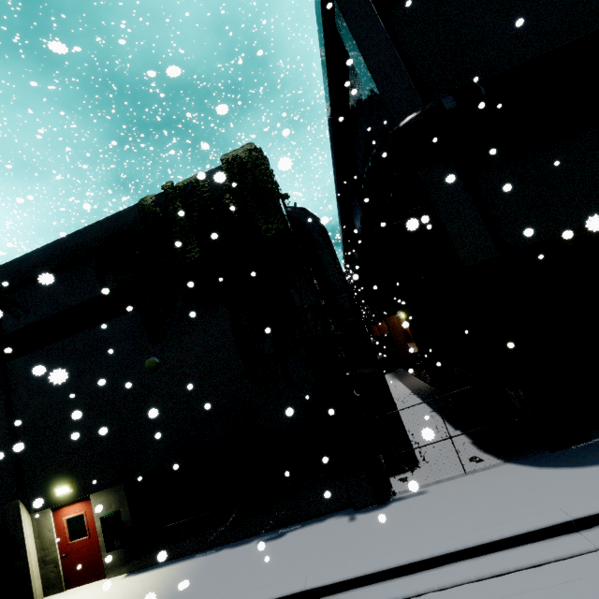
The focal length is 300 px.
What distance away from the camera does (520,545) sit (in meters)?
5.28

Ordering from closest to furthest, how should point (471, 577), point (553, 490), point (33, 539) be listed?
point (471, 577) < point (553, 490) < point (33, 539)

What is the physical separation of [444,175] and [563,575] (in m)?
8.77

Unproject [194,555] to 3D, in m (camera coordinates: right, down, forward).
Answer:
(-2.98, 7.25, 8.48)

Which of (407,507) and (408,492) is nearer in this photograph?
(407,507)

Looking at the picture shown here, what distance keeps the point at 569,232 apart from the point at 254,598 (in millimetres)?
9966

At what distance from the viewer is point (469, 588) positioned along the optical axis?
492 cm

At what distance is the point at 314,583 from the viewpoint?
5812 millimetres

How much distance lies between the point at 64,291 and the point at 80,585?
9.19 metres

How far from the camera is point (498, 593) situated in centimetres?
467

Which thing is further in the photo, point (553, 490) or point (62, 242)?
point (62, 242)

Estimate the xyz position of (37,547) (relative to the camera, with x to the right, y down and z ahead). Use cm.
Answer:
(-822, 781, 941)

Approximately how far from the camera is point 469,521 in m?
6.01

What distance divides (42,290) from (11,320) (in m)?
1.57

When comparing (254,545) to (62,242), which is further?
(62,242)

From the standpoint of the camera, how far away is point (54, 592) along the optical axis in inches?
360

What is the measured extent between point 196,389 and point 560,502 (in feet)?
29.3

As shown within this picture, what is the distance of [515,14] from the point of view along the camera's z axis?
30.8ft

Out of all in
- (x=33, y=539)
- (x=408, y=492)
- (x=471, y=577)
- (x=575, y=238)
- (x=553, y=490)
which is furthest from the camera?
(x=33, y=539)

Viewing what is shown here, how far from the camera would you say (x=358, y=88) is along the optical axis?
12578 mm

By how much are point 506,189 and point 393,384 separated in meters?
19.3

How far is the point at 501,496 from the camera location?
21.0ft

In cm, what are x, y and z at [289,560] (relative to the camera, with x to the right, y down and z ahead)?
(-22, 592, 680)
